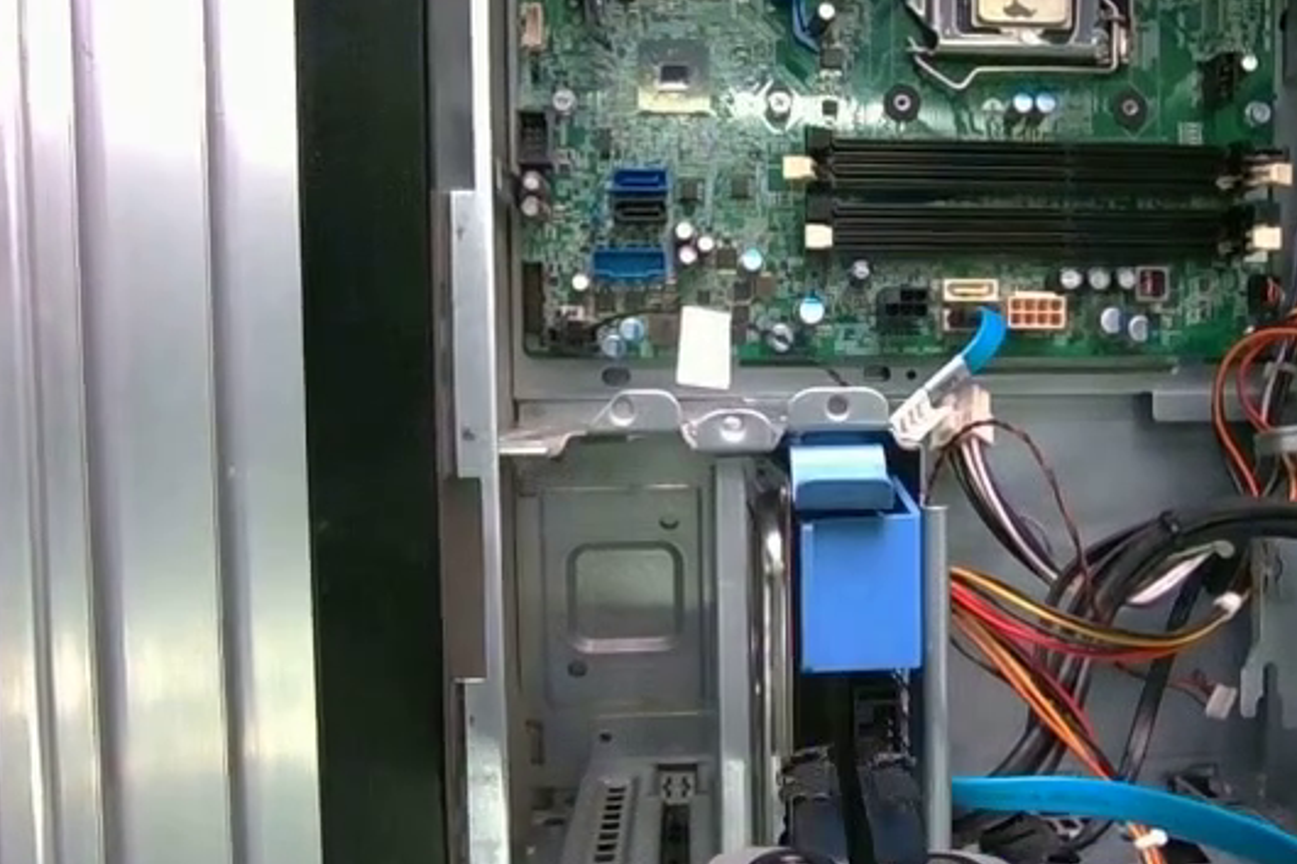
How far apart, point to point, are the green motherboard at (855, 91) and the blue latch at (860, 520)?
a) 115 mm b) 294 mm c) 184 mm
c) 184 mm
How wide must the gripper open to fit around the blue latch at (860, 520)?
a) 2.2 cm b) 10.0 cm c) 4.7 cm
a) 2.2 cm
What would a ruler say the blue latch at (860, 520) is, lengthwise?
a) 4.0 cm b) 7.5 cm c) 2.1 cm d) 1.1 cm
a) 4.0 cm
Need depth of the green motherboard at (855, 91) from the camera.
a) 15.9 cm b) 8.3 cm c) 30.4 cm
c) 30.4 cm
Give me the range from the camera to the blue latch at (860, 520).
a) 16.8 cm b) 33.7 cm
a) 16.8 cm
